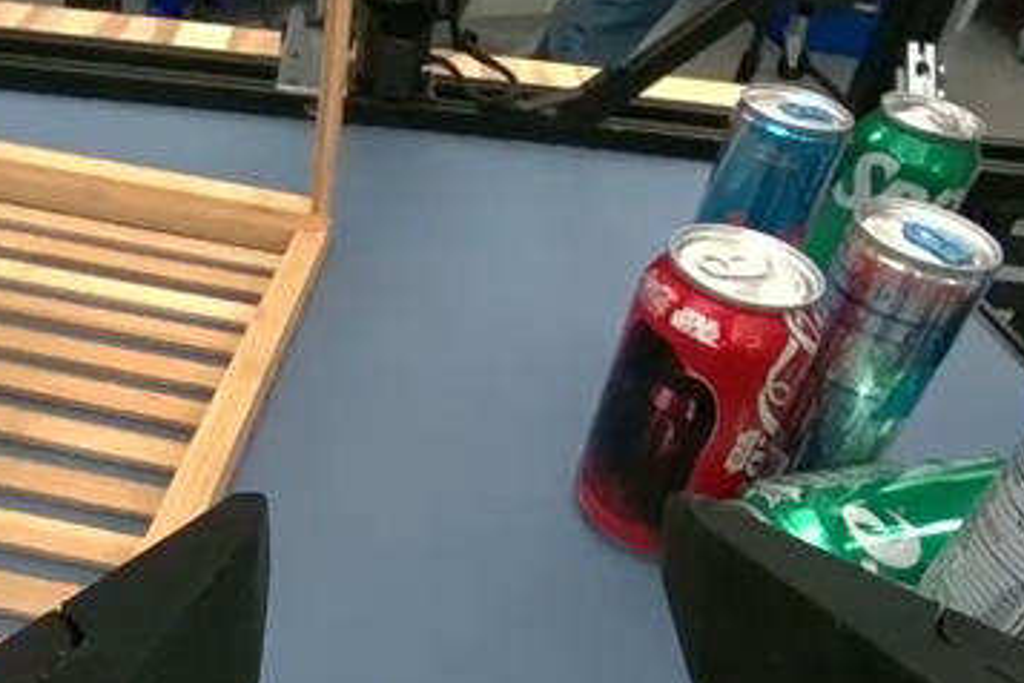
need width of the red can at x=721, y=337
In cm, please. About 6.7 centimetres across.
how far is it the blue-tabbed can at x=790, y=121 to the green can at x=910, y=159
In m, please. Around 0.091 metres, point to point.
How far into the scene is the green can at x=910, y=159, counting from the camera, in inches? Estimated at 17.9 inches.
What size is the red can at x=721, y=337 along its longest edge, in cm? My estimate is 12.8 centimetres.
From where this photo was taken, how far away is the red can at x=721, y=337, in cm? Approximately 31.3 centimetres.
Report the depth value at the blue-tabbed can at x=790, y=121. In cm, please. Close to 41.1 centimetres.
